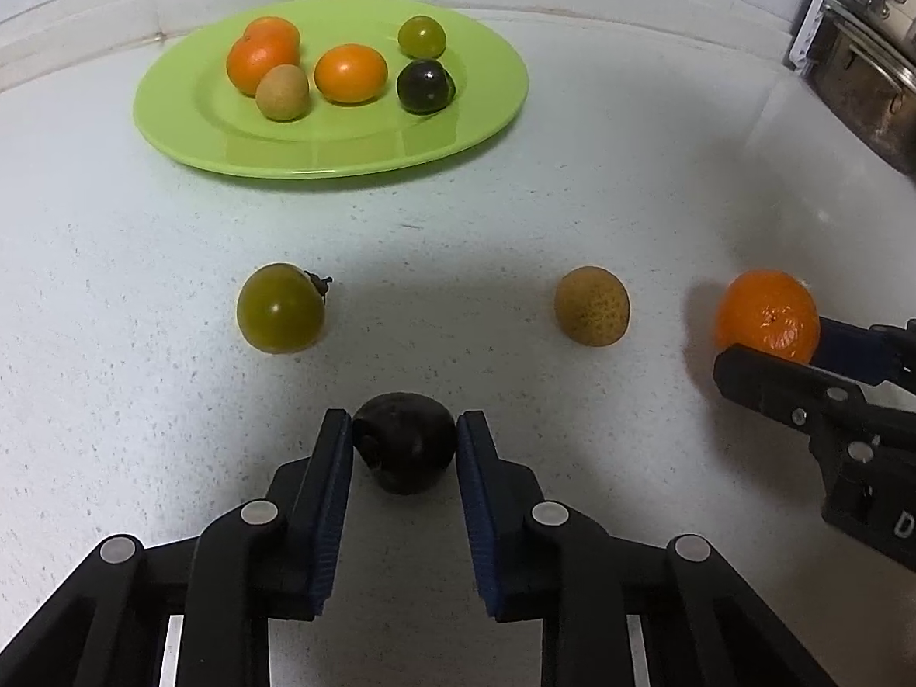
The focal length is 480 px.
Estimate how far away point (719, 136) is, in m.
0.264
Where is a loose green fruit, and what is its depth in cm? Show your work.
Location: (280, 307)
Edges: (275, 354), (286, 263)
Apparent size = √((286 − 275)² + (354 − 263)²) = 92 px
Actual size ≈ 2.8 cm
Depth = focal length × actual size / apparent size = 480 × 2.8 / 92 = 14.6 cm
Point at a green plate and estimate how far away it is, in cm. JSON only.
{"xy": [472, 118], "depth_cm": 21.1}
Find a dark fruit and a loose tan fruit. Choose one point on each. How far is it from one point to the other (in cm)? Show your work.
Dark fruit: at (404, 450), depth ≈ 11.2 cm
Loose tan fruit: at (591, 307), depth ≈ 14.6 cm
Gap across the image ≈ 7.0 cm
Depth gap = 14.6 − 11.2 = 3.4 cm
Distance = √(gap across the image² + depth gap²) = √(7.0² + 3.4²) = 7.8 cm
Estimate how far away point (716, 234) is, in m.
0.202
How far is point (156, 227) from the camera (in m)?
0.184
